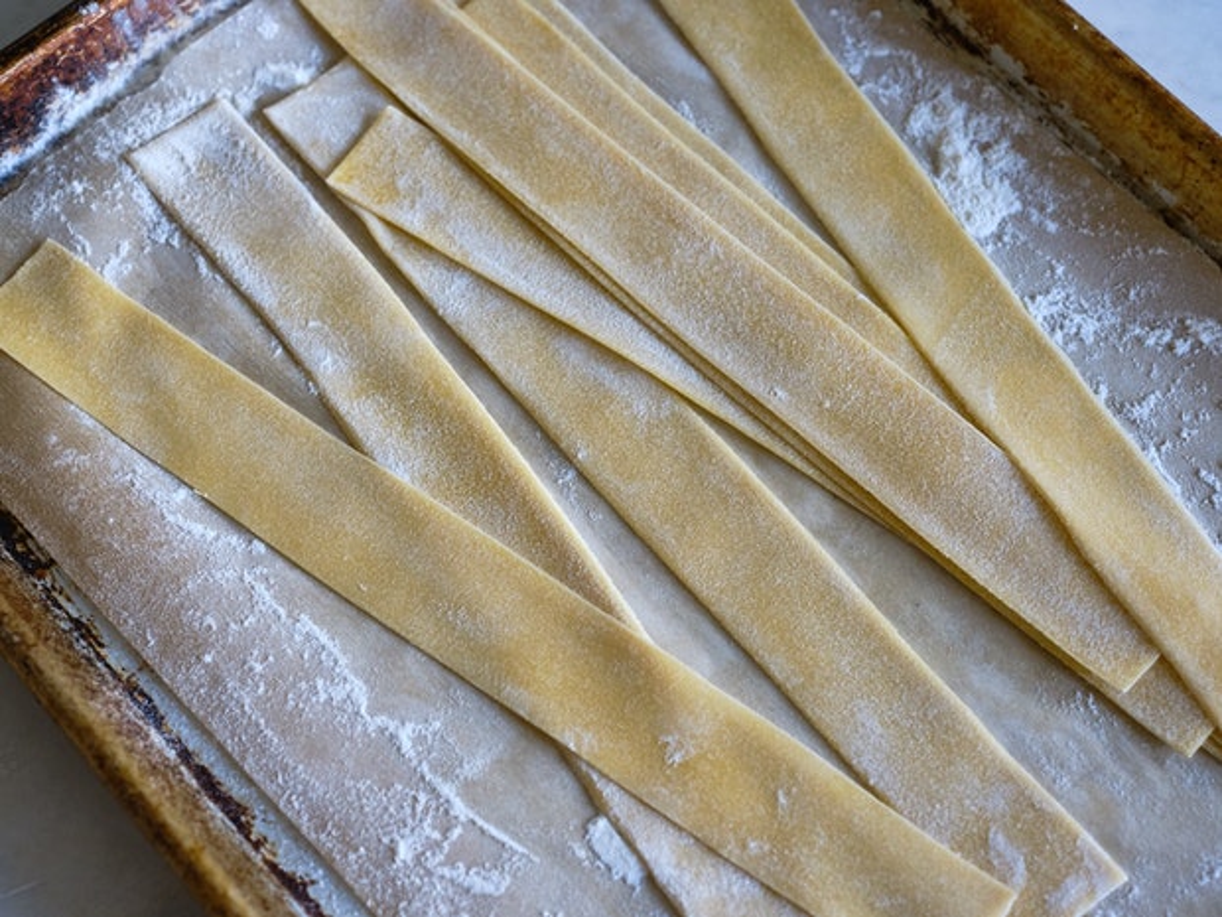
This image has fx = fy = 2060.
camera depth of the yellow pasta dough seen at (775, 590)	57.1 centimeters
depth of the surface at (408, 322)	59.8 centimeters
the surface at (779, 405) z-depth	58.6 centimeters
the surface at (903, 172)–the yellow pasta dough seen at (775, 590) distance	13.4 centimeters
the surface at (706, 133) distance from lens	63.0 centimeters
